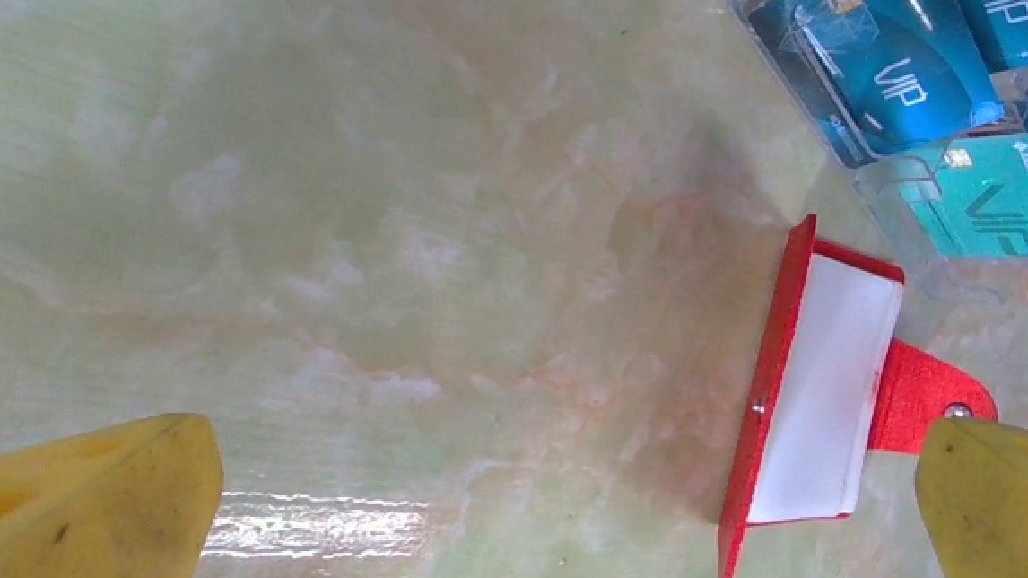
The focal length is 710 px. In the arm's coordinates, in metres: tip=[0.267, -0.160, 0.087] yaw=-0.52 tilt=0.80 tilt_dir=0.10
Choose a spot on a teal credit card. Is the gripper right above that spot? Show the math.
Teal credit card: at (998, 205)
Spot straight below the gripper: (346, 302)
Gap right in the picture ≈ 0.253 m
Gap up in the picture ≈ 0.010 m
Picture right, in the arm's axes = (cos(yaw), sin(yaw)) = (cos(-0.52), sin(-0.52)) = (0.868, -0.497)
Picture up, in the arm's axes = (-sin(yaw), cos(yaw)) = (0.497, 0.868)
Move = gap right × picture right + gap up × picture up = 0.253 × (0.868, -0.497) + 0.010 × (0.497, 0.868) = (0.225, -0.117) m
Target = tip + move = (0.267, -0.160) + (0.225, -0.117) = (0.492, -0.277) m
Distance to move = √(0.225² + (-0.117)²) = 0.254 m
Lined up (within 0.02 m)? 0.254 ≥ 0.02, so no
